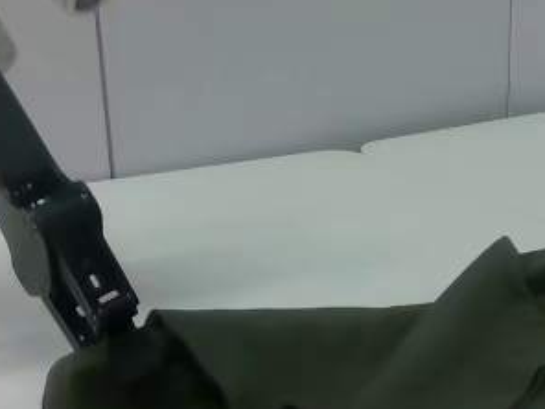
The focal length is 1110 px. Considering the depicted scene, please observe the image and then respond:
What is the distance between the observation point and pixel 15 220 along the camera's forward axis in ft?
1.75

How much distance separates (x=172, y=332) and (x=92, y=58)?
401mm

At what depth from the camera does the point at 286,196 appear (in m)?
0.83

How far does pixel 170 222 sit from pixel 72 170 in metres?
0.14

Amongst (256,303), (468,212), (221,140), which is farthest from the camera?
(221,140)

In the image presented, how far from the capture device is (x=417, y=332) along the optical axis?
52.8 cm

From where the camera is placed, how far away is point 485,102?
1045 mm

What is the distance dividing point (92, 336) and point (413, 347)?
154 millimetres

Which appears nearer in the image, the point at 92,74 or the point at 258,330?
the point at 258,330

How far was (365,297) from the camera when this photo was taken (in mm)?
621

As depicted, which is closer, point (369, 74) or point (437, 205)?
point (437, 205)

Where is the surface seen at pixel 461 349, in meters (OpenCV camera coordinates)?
(0.088, 0.068, 0.515)

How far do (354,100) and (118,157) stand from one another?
0.716ft

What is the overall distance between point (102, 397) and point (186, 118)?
0.45 m

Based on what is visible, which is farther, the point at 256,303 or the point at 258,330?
the point at 256,303

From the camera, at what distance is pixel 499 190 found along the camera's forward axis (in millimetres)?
813

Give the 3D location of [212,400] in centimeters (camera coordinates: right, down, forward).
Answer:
(-2.6, 8.5, 48.5)

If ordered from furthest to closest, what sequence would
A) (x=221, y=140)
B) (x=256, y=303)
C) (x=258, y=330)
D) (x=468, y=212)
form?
(x=221, y=140)
(x=468, y=212)
(x=256, y=303)
(x=258, y=330)

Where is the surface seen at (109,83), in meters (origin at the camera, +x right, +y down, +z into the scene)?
(-0.126, -0.093, 0.878)

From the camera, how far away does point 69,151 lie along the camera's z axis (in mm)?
878

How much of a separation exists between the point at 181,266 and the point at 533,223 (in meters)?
0.24

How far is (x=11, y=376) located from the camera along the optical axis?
0.55m

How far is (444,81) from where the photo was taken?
101.8 centimetres
